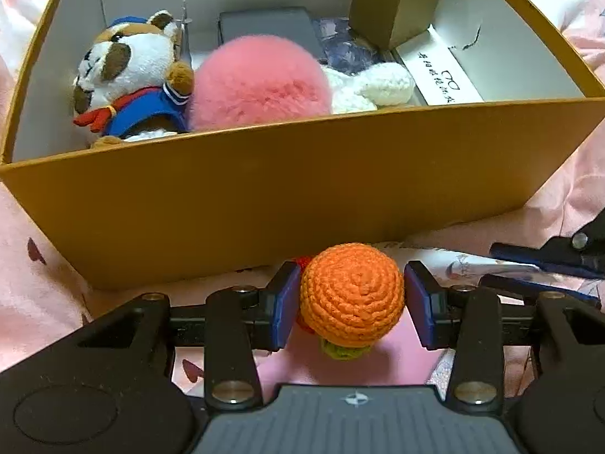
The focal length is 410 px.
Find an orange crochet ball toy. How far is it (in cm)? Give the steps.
Position in the image: (350, 293)
Edges: (309, 330), (395, 261)
Size in pixels = √((395 - 309)² + (330 - 261)²) = 110 px
Physical size ≈ 4.1 cm
Distance = focal length × physical size / size in pixels = 410 × 4.1 / 110 = 15.3 cm
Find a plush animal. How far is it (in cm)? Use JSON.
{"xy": [131, 75], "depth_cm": 16.9}
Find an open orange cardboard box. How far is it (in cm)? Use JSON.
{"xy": [265, 191], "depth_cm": 16.1}
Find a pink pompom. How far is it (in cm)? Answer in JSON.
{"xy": [259, 86], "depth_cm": 18.1}
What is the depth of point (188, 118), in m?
0.18
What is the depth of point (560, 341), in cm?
6.9
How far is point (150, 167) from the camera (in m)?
0.13
